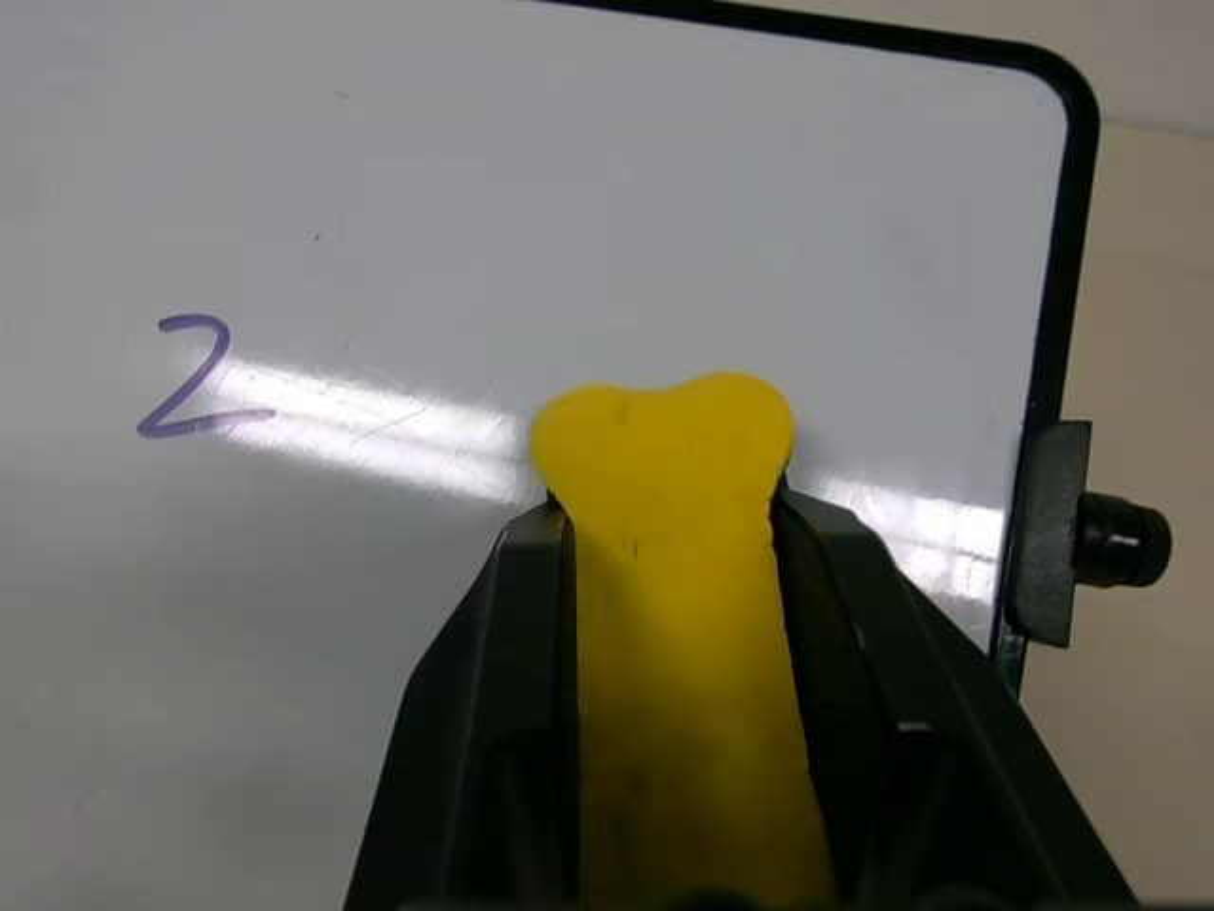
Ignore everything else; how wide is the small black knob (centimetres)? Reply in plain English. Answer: A gripper closing on the small black knob needs an opening of about 1.3 centimetres.
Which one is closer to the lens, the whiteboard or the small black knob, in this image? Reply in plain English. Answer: In the depth comparison of the whiteboard and the small black knob, the closer one is the small black knob.
